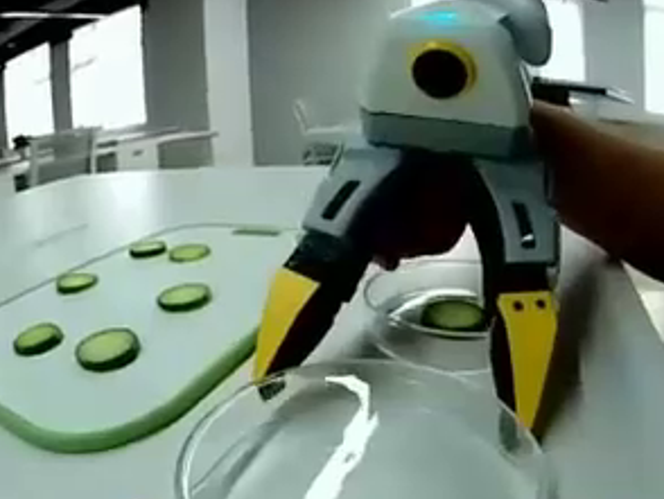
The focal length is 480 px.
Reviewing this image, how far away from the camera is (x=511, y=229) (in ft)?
0.61

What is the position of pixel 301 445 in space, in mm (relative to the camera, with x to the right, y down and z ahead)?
(-11, 65, 149)

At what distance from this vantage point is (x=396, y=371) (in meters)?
0.18

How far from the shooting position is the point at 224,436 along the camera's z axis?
147 millimetres

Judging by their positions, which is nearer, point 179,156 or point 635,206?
point 635,206

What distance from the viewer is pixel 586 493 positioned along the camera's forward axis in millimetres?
120

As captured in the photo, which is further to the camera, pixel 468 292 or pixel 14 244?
pixel 14 244

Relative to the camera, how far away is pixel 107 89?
514.9 centimetres

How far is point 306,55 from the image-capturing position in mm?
4956

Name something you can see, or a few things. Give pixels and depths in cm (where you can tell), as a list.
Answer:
- clear petri dish lid (362, 488)
- green-rimmed board (3, 391): 17.8 cm

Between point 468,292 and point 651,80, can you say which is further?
point 651,80

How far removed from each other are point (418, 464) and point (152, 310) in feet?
0.60

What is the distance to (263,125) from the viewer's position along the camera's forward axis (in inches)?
210.46

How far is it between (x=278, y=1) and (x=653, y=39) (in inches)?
157.87

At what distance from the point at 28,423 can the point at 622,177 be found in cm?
34.9

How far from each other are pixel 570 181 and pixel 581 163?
1.4 cm

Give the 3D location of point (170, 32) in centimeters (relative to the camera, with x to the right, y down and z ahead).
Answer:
(-161.0, -215.6, 420.8)

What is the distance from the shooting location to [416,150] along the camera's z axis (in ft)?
0.73
